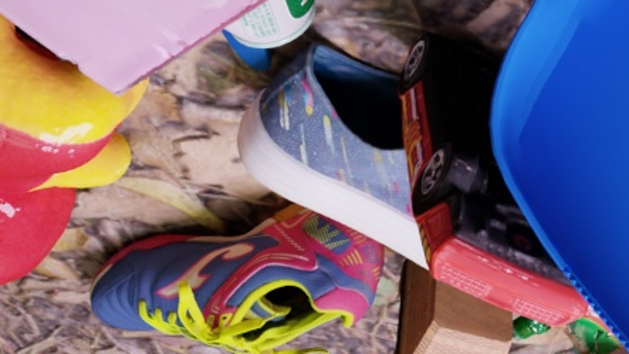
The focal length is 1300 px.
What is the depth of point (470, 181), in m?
0.576
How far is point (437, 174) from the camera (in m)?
0.658
